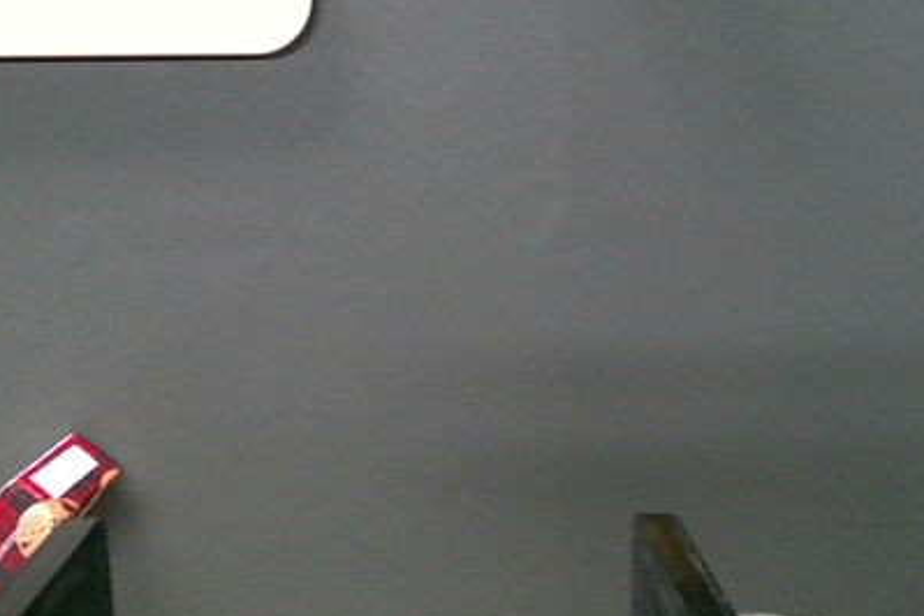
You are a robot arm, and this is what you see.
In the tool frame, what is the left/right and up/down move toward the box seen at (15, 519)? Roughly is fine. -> 9 inches left; 7 inches down.
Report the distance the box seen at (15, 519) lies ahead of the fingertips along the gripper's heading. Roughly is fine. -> 13 inches.
